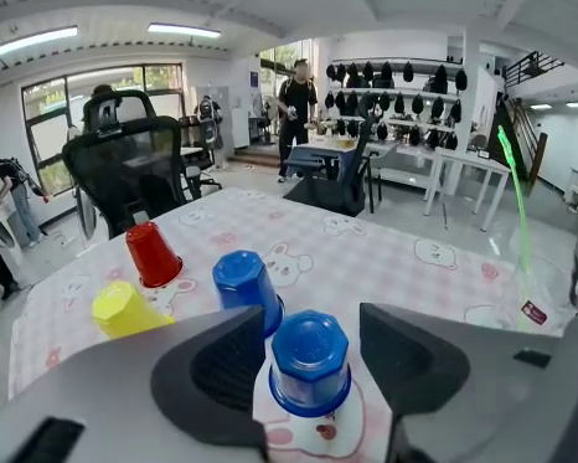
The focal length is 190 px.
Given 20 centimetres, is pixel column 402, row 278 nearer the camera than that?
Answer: No.
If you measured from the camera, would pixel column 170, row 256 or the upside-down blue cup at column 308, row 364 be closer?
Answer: upside-down blue cup at column 308, row 364
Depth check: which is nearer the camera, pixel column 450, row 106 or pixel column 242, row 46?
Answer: pixel column 450, row 106
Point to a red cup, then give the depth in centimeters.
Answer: column 151, row 252, 23.7 centimetres
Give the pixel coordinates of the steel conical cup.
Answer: Steel conical cup not found.
